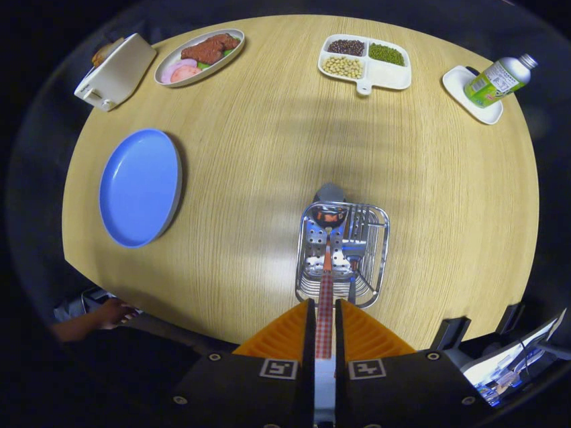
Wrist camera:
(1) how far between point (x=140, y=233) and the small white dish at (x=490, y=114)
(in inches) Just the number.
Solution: 26.4
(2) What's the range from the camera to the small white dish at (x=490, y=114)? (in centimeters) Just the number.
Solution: 22.4
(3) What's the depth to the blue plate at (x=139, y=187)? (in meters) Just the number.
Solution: 0.323
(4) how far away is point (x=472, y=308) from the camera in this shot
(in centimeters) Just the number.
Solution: 23.9
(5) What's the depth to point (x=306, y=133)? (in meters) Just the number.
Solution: 0.286
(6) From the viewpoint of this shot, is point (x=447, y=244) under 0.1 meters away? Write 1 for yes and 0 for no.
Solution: 0
